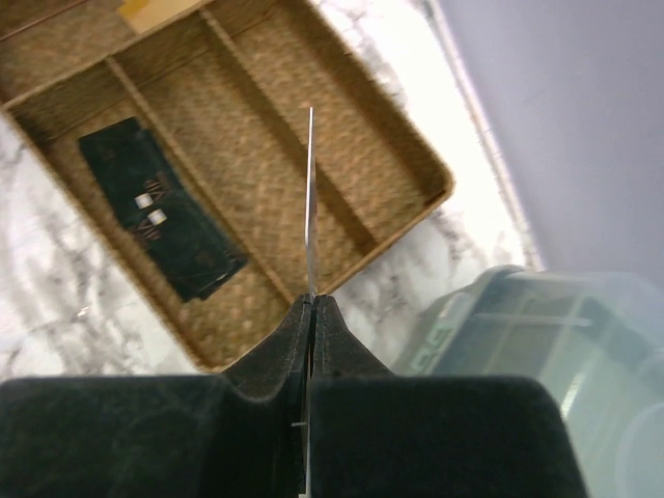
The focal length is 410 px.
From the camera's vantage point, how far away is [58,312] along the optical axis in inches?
13.06

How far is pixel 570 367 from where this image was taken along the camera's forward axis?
0.594 ft

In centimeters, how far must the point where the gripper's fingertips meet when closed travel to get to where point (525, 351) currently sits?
12.0

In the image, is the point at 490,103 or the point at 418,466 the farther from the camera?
the point at 490,103

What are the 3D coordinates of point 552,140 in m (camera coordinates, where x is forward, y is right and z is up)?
(0.365, 0.196, 0.101)

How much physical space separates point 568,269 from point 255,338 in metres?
0.306

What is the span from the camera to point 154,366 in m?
0.338

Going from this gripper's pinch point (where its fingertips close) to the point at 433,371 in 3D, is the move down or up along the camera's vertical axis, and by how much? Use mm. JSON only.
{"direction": "down", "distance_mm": 57}

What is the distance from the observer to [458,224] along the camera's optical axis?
40.8 centimetres

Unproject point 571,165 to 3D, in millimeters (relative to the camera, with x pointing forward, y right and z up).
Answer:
(354, 207, 76)

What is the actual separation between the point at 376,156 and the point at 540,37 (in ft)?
0.558

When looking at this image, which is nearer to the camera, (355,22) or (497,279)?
(497,279)

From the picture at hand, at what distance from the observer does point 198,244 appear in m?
0.354

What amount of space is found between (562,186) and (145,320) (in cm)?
38.8

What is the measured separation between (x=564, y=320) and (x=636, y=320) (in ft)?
0.095

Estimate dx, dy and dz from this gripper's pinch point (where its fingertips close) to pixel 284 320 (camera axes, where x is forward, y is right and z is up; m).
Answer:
(-0.032, -0.009, 0.000)

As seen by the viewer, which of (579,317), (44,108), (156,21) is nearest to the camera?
(579,317)

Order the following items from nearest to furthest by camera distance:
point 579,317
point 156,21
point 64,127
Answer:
point 579,317
point 64,127
point 156,21

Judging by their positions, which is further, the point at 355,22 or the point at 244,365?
the point at 355,22

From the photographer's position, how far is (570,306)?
0.202m

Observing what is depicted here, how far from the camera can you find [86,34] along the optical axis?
1.208 feet

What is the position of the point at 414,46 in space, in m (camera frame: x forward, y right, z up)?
(0.432, 0.085, 0.220)

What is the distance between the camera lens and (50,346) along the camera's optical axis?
0.327 metres

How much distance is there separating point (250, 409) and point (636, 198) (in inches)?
14.22

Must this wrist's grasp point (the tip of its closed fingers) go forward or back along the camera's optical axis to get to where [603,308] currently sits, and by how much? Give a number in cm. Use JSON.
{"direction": "forward", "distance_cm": 4.1}

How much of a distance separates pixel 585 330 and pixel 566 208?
0.224 metres

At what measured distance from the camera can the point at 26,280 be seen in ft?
1.087
